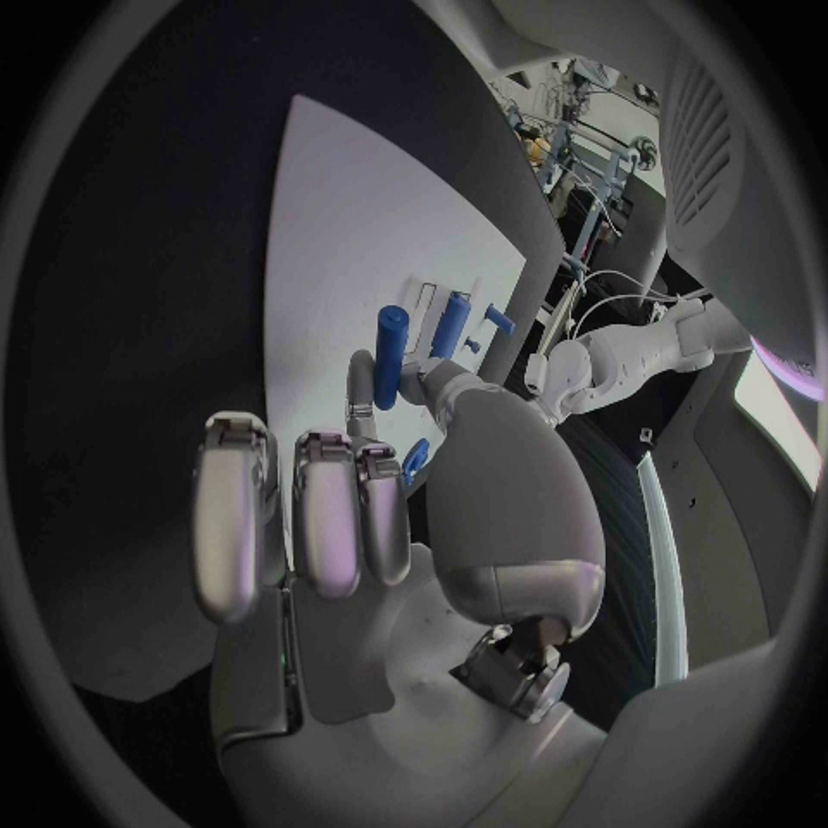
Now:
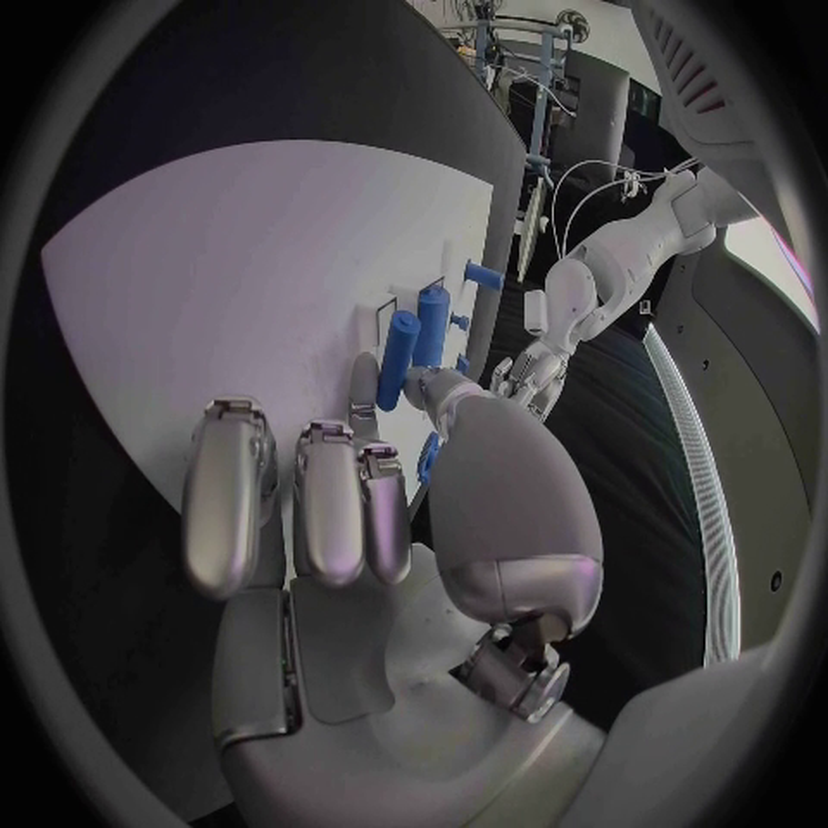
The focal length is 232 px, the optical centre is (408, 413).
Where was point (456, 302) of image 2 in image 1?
[473, 330]
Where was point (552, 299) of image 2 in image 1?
[552, 367]
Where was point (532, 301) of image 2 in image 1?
[535, 361]
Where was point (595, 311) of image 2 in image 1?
[587, 389]
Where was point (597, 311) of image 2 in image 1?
[589, 390]
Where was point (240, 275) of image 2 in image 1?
[363, 206]
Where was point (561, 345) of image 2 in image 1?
[552, 409]
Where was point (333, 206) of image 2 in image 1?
[418, 207]
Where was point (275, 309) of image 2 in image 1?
[370, 239]
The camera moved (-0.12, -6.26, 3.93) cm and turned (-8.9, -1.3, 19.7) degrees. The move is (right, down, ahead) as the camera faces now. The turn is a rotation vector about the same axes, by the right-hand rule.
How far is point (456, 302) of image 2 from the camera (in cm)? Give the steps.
In image 1: (473, 330)
Lens distortion: too large to triangulate
Estimated depth ~ 24.8 cm
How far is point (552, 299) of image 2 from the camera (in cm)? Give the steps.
In image 1: (552, 367)
Lens distortion: too large to triangulate
Estimated depth ~ 31.2 cm
